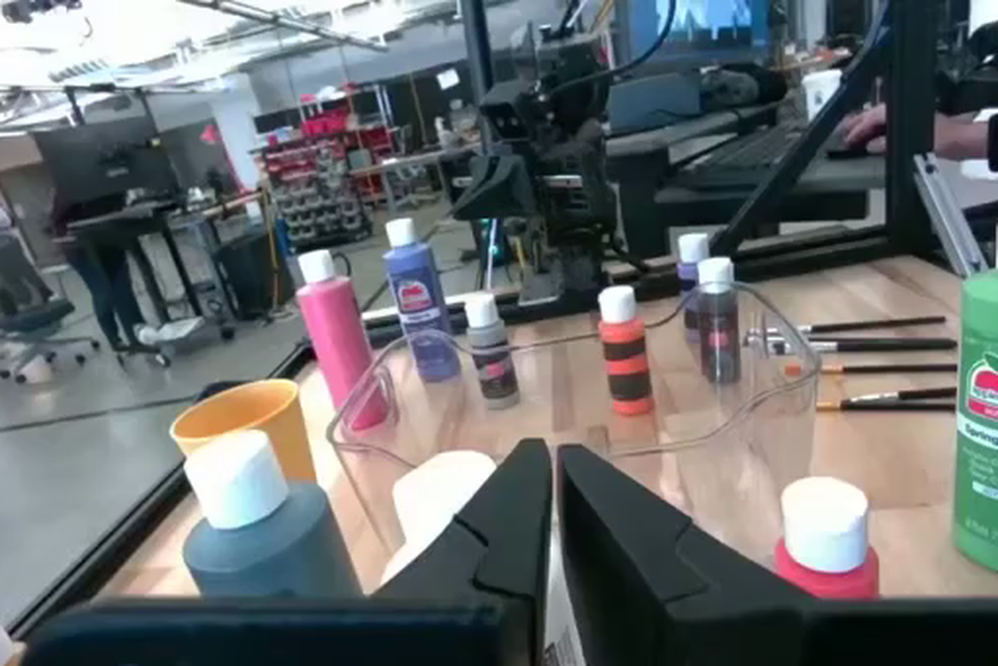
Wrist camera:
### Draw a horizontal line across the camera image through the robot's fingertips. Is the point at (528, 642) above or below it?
Below

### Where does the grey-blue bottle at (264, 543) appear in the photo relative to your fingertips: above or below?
Below

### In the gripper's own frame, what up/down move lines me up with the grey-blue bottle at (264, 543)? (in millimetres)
75 mm down

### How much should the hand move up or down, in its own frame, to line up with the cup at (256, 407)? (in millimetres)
126 mm down

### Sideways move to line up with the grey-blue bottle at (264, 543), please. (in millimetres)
87 mm to the left

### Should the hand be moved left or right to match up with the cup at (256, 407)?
Left

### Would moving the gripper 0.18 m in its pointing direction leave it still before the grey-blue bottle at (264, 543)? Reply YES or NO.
NO

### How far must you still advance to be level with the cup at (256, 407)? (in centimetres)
Roughly 30.2 cm

